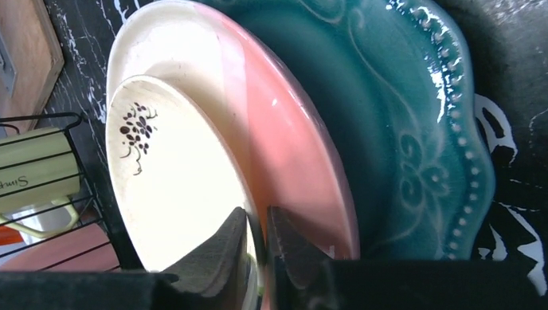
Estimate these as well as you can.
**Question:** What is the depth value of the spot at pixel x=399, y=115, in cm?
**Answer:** I'd say 12.3 cm.

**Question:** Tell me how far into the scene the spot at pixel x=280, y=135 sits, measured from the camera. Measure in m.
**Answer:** Approximately 0.126 m.

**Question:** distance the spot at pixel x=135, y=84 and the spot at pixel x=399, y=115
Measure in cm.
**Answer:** Somewhere around 13.1 cm.

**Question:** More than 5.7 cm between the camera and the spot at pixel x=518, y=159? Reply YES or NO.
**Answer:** YES

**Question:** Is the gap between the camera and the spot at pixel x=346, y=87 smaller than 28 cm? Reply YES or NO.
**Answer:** YES

